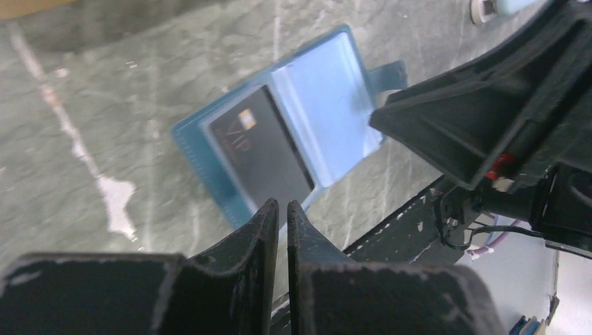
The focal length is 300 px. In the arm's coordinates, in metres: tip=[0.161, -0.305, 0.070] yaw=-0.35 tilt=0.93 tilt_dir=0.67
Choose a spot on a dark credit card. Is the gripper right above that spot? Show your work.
Dark credit card: pixel (262, 150)
Spot straight below the gripper: (240, 188)
Gap right in the picture ≈ 0.017 m
Gap up in the picture ≈ 0.023 m
Picture right, in the arm's axes = (cos(yaw), sin(yaw)) = (cos(-0.35), sin(-0.35)) = (0.939, -0.343)
Picture up, in the arm's axes = (-sin(yaw), cos(yaw)) = (0.343, 0.939)
Move = gap right · picture right + gap up · picture up = 0.017 · (0.939, -0.343) + 0.023 · (0.343, 0.939) = (0.024, 0.016) m
Goal = tip + move = (0.161, -0.305) + (0.024, 0.016) = (0.185, -0.289) m
Length of the move = √(0.024² + 0.016²) = 0.029 m
Lined up (within 0.02 m)? 0.029 ≥ 0.02, so no
